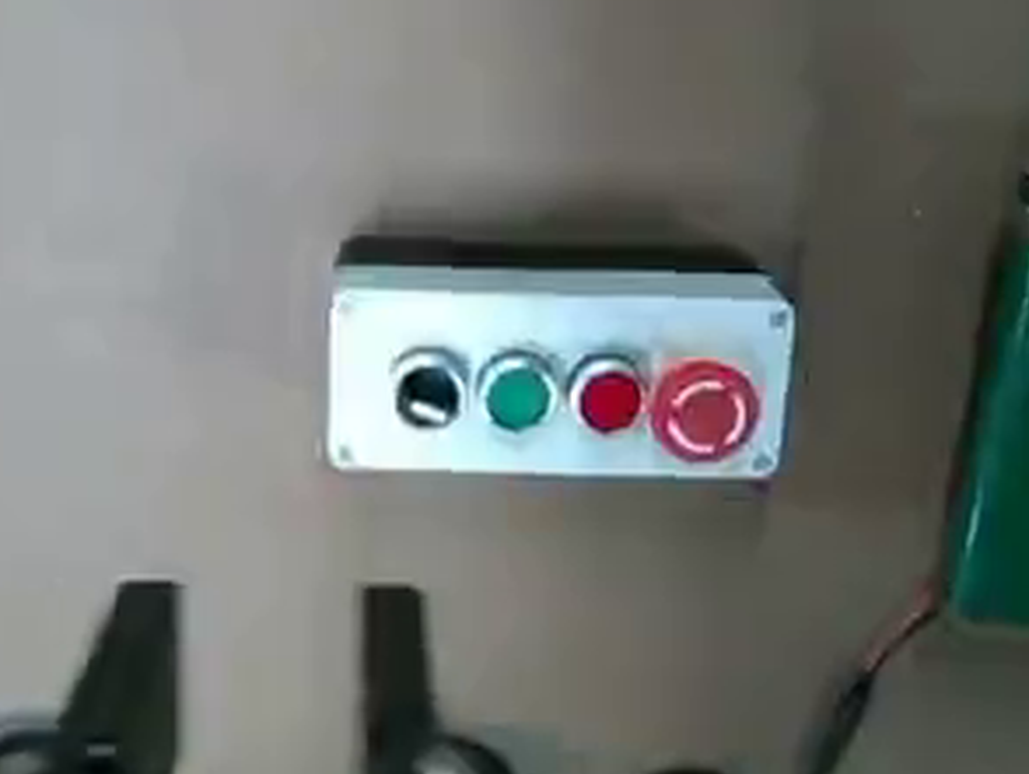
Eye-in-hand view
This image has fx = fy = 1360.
- How wide is the control box @ 561,372 from the gripper's point of view? Give it in centimetres.
= 7.8
- How long do you think the control box @ 561,372 is? Give it in centimetres.
= 17.2
- i need the depth for the control box @ 561,372
Give it in centimetres.
= 50.0
